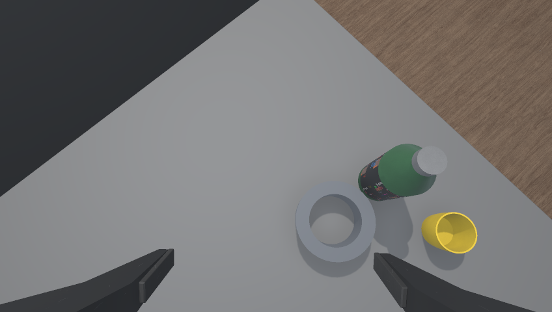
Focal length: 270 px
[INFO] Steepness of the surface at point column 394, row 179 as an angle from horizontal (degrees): 62 deg
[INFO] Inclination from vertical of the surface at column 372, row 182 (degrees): 0 deg
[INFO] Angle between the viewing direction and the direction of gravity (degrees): 13 deg
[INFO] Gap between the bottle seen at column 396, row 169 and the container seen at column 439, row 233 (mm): 57 mm
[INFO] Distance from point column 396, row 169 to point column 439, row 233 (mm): 194 mm
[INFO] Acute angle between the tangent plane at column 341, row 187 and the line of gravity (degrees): 90 deg
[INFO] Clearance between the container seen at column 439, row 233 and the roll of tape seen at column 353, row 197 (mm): 82 mm
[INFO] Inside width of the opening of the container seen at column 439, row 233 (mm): 52 mm
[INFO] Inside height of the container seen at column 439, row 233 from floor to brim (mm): 48 mm
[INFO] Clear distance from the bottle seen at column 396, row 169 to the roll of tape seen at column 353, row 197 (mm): 12 mm
